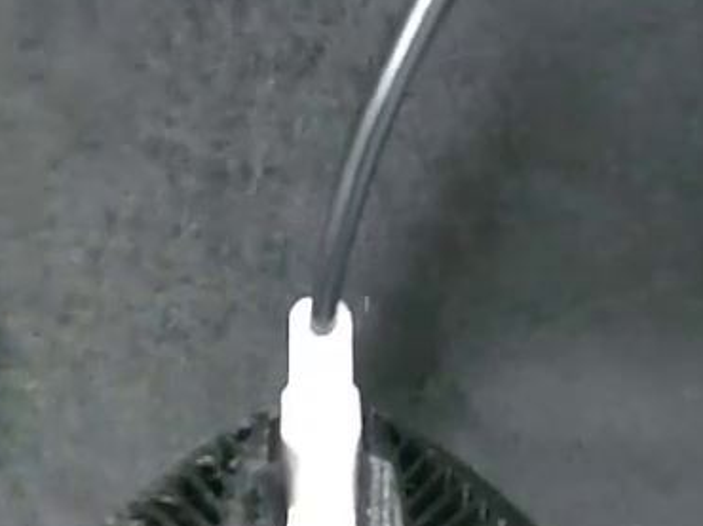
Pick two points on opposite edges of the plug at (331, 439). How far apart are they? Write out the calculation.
Actual size ≈ 1.1 cm
Endpoints: (282, 439), (360, 439)
Apparent size = 360 − 282 = 78 px
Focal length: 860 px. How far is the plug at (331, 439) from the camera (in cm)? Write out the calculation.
Distance = focal length × actual size / apparent size = 860 × 1.1 / 78 = 12.1 cm
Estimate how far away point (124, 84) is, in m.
0.12
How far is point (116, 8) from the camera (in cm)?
11.2
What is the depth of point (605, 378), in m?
0.14
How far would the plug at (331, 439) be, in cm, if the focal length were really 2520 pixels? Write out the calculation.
Distance = focal length × actual size / apparent size = 2520 × 1.1 / 78 = 35.5 cm
